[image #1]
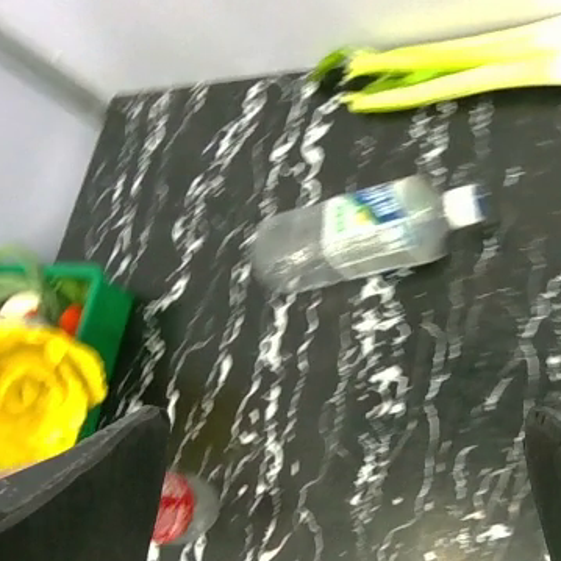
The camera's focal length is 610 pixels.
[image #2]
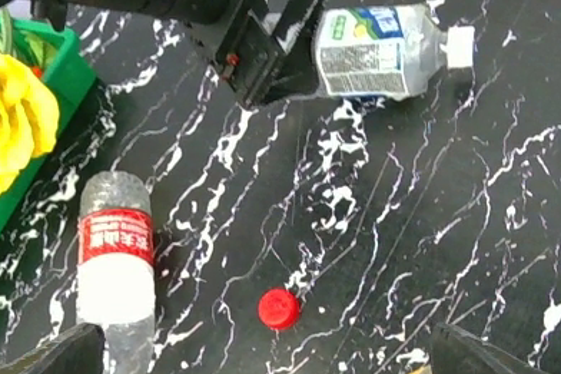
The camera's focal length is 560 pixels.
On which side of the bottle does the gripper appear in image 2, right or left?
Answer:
right
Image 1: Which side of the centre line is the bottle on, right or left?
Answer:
right
